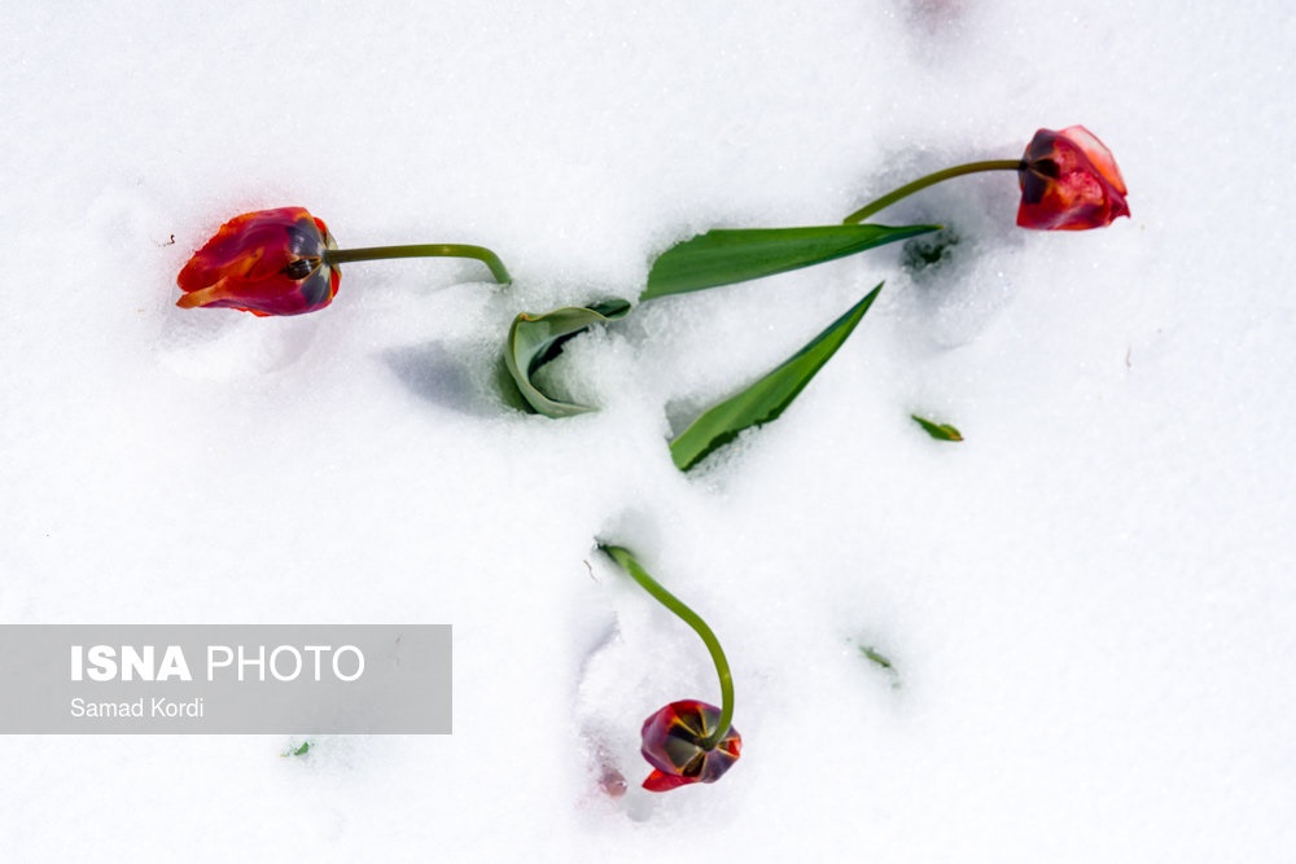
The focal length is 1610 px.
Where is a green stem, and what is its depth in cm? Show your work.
Position in the image: (692, 623)
Endpoints: (601, 543), (731, 722)
Size in pixels = sqrt((731 - 601)^2 + (722 - 543)^2) = 221 px
Real size: about 8.2 cm
Distance = focal length * real size / size in pixels = 1610 * 8.2 / 221 = 59.7 cm
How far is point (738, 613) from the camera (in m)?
0.66
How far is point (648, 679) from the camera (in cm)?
65.8
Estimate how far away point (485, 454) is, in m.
0.65
